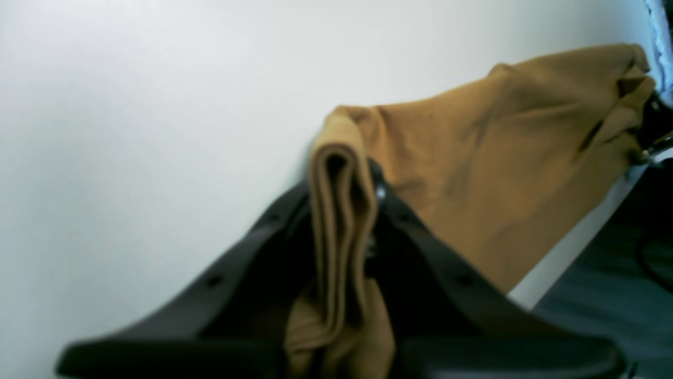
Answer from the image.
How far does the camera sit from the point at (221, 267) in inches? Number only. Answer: 2.8
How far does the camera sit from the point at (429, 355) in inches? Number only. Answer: 1.6
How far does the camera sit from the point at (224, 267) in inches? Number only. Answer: 2.8
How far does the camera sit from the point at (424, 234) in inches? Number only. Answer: 3.4
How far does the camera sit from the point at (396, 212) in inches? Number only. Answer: 3.8
